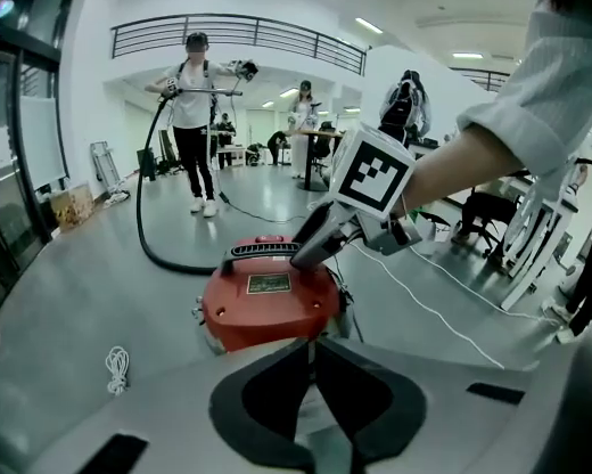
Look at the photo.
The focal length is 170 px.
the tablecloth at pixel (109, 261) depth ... Not in this picture.
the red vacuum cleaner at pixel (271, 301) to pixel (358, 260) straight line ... 39 inches.
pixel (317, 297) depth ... 9 inches.
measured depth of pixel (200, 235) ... 51 inches.
